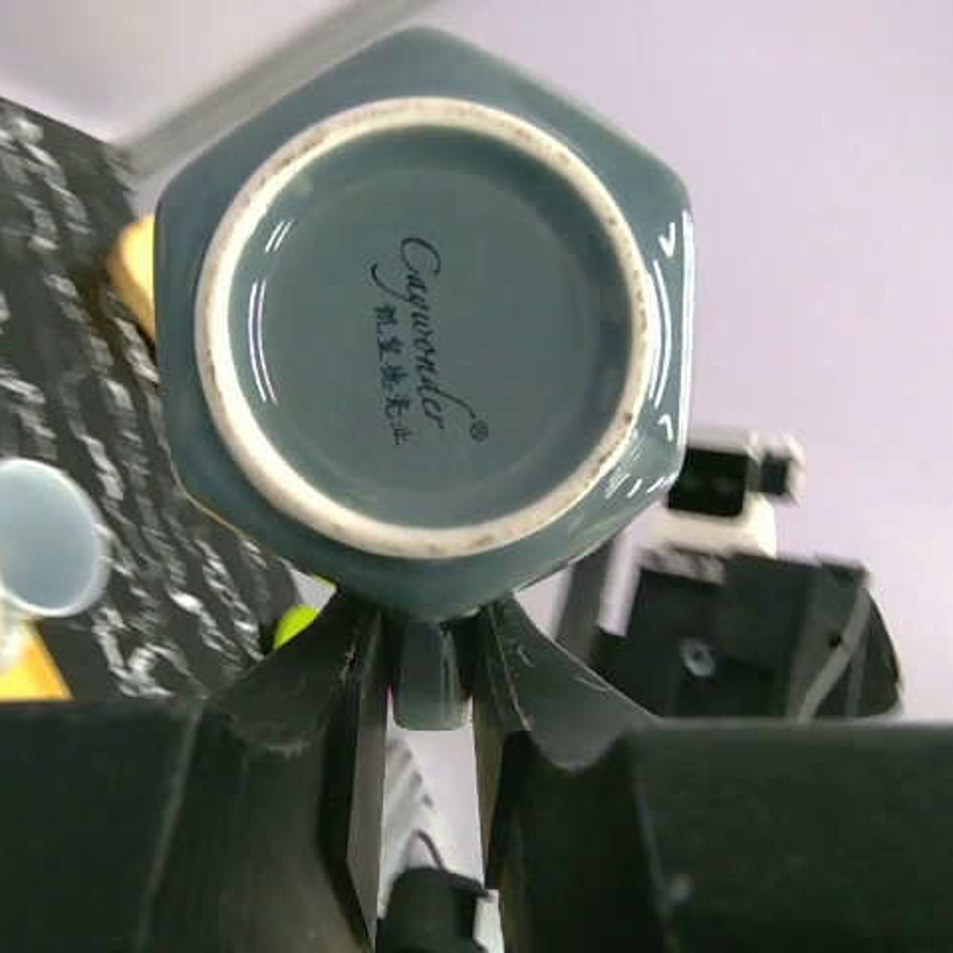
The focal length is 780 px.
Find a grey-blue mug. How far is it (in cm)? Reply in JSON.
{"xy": [425, 267], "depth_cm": 7.6}
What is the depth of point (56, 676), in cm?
48.0
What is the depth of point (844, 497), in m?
0.736
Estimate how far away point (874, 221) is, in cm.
69.4
